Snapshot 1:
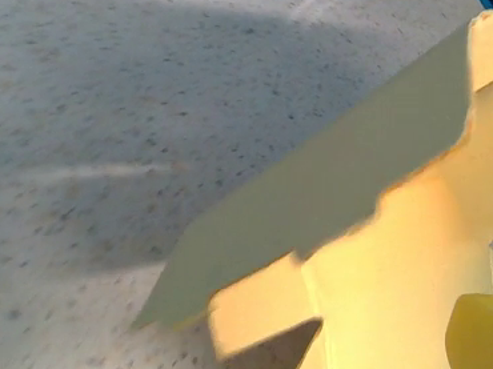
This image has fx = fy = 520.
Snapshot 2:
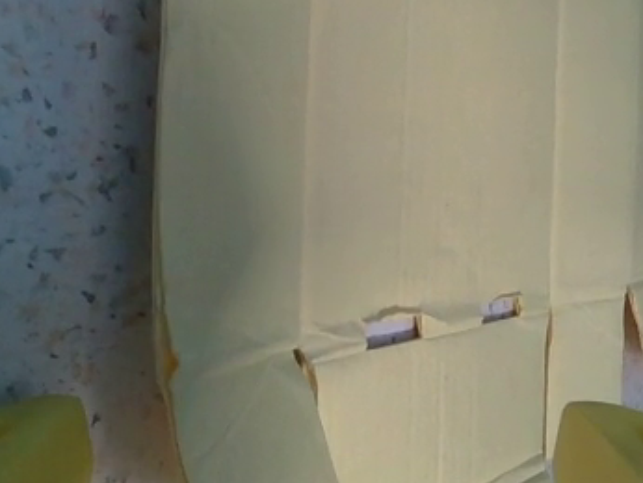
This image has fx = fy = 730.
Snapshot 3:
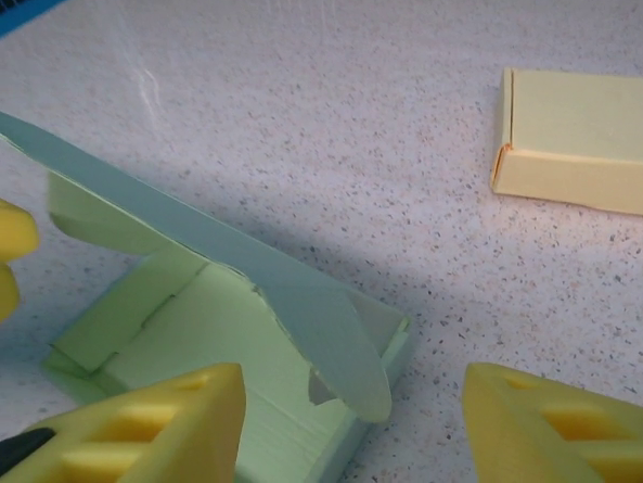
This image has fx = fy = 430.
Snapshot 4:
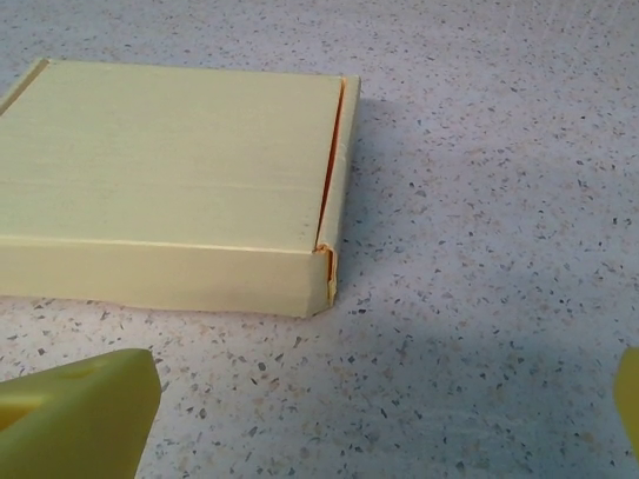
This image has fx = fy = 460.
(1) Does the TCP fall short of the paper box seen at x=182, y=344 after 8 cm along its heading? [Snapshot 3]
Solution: Yes.
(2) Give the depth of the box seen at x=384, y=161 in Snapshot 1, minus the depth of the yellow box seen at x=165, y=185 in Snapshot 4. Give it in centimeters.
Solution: -8.1 cm.
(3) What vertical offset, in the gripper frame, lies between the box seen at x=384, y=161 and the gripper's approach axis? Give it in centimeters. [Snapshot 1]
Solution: 2.8 cm up.
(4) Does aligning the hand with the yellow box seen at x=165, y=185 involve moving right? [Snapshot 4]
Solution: No.
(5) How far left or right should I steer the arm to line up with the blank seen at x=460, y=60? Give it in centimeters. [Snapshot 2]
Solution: 3.2 cm to the right.
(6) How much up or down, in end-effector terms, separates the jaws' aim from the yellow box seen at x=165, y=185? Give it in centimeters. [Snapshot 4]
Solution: 0.3 cm up.
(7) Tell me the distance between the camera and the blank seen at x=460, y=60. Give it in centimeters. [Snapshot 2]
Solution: 17.1 cm.
